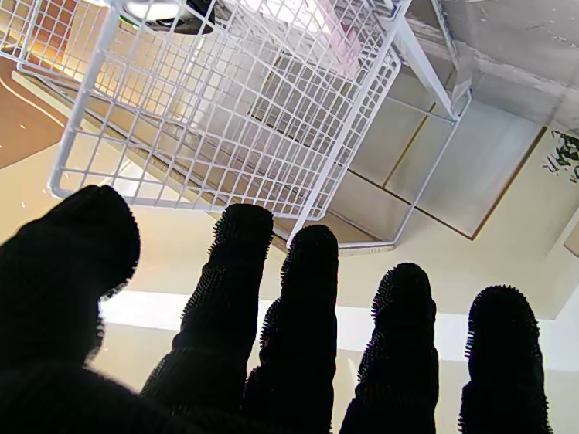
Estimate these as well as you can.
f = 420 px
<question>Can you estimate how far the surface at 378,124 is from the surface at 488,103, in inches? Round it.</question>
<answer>roughly 5 in</answer>
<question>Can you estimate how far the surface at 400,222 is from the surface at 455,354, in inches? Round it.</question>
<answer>roughly 6 in</answer>
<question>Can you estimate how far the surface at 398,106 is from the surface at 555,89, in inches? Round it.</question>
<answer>roughly 8 in</answer>
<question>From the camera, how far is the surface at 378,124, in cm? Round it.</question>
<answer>roughly 51 cm</answer>
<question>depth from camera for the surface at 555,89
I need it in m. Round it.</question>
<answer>roughly 0.31 m</answer>
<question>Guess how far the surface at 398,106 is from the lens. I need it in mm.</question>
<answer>roughly 498 mm</answer>
